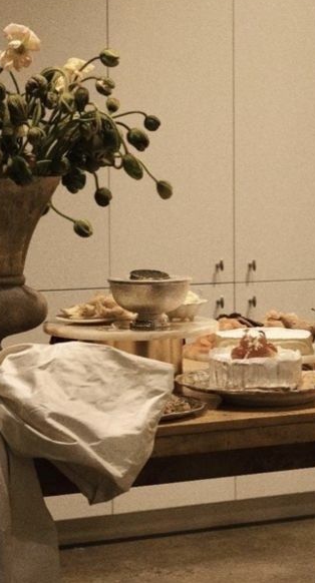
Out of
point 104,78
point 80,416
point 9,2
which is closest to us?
point 80,416

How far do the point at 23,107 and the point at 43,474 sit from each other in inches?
28.2

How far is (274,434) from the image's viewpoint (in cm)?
248

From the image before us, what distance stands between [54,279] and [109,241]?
252mm

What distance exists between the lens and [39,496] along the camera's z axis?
2331 millimetres

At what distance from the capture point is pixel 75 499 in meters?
4.75

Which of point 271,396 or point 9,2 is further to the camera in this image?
point 9,2

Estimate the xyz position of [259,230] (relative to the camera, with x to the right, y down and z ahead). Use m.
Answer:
(0.39, -0.23, 4.97)

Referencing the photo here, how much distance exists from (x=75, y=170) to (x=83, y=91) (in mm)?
159

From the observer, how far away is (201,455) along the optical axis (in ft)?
8.21

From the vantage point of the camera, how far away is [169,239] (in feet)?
15.8

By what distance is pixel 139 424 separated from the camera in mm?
2279

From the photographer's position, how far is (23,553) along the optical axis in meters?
2.31

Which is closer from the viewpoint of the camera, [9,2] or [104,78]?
[104,78]

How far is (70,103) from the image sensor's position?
2.59 metres

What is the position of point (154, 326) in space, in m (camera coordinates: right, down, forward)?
(-0.01, 0.07, 2.68)

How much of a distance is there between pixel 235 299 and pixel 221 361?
7.66 ft

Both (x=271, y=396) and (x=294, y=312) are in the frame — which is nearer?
(x=271, y=396)

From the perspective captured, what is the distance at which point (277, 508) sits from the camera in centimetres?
511

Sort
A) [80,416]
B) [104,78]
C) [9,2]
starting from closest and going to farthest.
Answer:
1. [80,416]
2. [104,78]
3. [9,2]

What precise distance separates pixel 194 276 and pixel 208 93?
693mm

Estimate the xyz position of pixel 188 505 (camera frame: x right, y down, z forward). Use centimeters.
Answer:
(12, 83, 495)

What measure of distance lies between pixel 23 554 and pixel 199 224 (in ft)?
8.81
